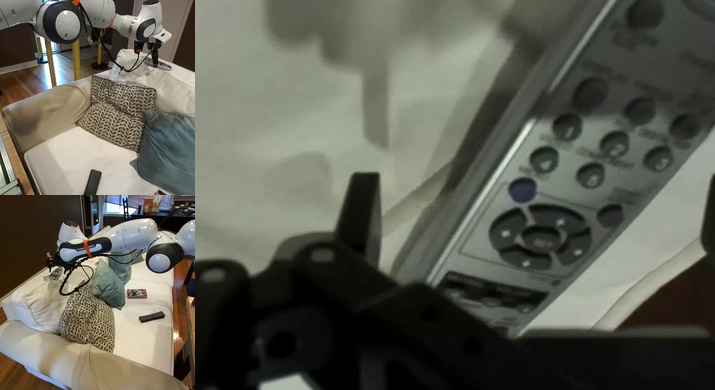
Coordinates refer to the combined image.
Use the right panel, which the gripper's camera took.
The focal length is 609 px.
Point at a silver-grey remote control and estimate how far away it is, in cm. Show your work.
Pixel: (582, 159)
Endpoints: (520, 87), (658, 192)
Apparent span = √((658 - 520)² + (192 - 87)²) = 173 px
Actual span ≈ 4.6 cm
Depth = focal length · actual span / apparent span = 609 · 4.6 / 173 = 16.2 cm
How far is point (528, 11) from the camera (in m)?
0.166
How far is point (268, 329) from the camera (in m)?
0.112
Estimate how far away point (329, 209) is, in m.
0.194
